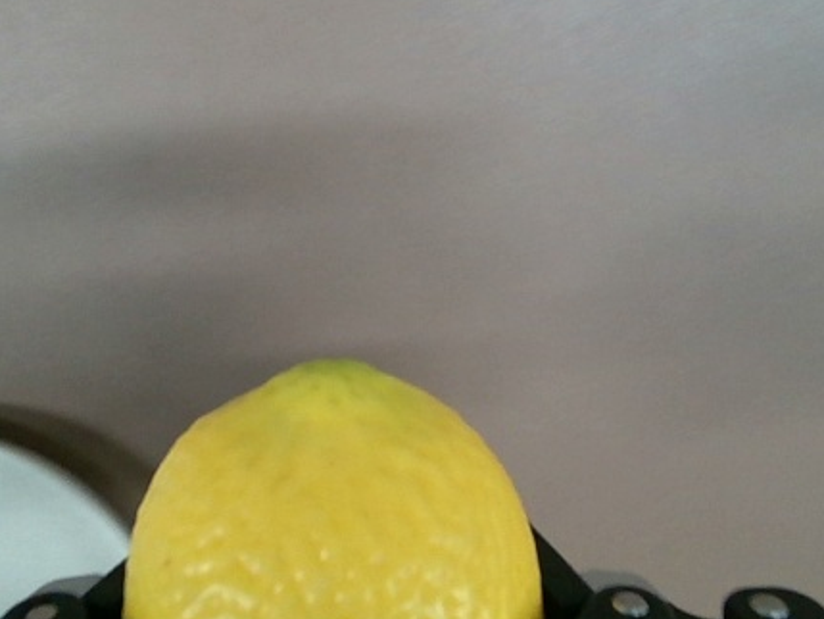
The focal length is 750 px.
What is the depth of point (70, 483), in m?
0.31
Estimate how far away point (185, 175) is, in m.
0.29
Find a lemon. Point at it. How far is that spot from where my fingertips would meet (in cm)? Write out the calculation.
Where the fingertips would meet: pixel (353, 514), depth ≈ 16.4 cm
Lemon: pixel (335, 539), depth ≈ 10.1 cm
Forward = object depth - fingertip depth = 10.1 - 16.4 = -6.3 cm
Right of the fingertips ≈ 0.2 cm
Down from the fingertips ≈ -1.9 cm
Total distance = √(forward² + right² + down²) = √((-6.3)² + 0.2² + (-1.9)²) = 6.6 cm
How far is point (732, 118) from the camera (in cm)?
27.5
